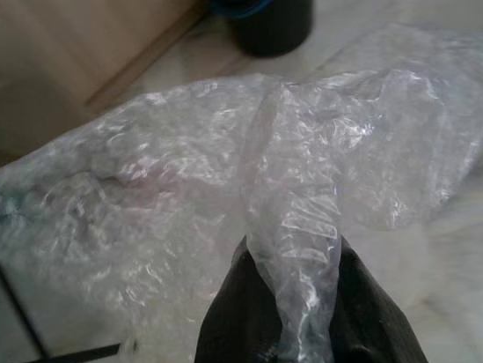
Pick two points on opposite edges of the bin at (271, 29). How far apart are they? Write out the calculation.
True size ≈ 21.2 cm
Opposite edges: (229, 29), (311, 29)
Size in the image = 311 - 229 = 82 px
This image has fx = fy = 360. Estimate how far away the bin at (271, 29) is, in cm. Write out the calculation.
Depth = focal length × true size / size in the image = 360 × 21.2 / 82 = 93.1 cm
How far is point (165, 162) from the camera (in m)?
0.127
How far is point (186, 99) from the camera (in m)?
0.132
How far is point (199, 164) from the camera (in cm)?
12.5
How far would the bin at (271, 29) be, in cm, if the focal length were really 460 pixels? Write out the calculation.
Depth = focal length × true size / size in the image = 460 × 21.2 / 82 = 118.9 cm
